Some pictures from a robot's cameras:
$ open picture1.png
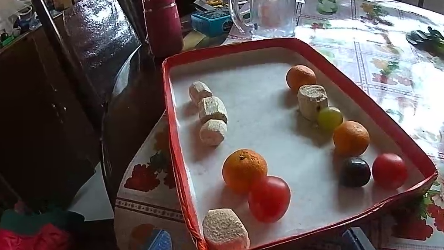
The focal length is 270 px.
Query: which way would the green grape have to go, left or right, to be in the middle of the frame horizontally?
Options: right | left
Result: left
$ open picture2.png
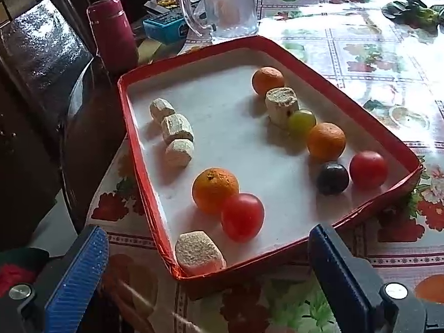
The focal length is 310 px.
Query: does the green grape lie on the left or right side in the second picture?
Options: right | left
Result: right
